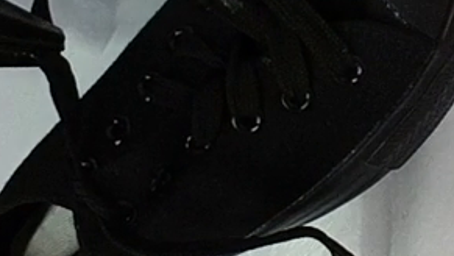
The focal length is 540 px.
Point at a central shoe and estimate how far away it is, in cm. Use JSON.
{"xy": [317, 49], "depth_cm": 14.3}
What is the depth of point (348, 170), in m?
0.150
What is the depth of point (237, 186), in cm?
15.7
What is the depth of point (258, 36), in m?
0.150
